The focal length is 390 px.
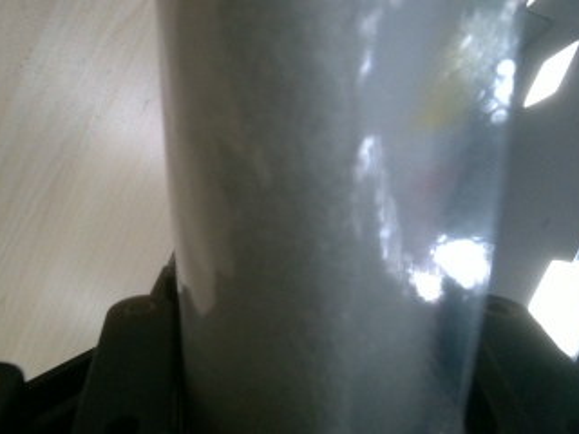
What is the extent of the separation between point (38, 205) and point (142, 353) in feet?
0.785

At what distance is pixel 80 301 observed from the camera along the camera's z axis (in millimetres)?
371

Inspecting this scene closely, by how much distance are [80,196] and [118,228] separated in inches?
3.30

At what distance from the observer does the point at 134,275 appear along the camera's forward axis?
1.390 feet

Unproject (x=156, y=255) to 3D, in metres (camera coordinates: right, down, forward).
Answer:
(-0.146, 0.043, 0.422)

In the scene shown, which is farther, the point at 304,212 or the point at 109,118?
the point at 109,118

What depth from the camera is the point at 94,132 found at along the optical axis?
27.6 cm

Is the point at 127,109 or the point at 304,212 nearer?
the point at 304,212

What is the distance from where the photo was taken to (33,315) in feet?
0.988

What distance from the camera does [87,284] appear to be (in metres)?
0.368

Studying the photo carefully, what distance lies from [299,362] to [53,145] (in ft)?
0.788

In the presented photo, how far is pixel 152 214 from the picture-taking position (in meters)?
0.413

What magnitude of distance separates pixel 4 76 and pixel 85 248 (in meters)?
0.185

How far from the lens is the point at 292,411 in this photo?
0.065 m

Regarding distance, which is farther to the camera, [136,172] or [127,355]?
[136,172]

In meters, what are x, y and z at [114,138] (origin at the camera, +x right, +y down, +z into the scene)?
(-0.140, -0.063, 0.304)

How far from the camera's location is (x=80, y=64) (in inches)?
9.09
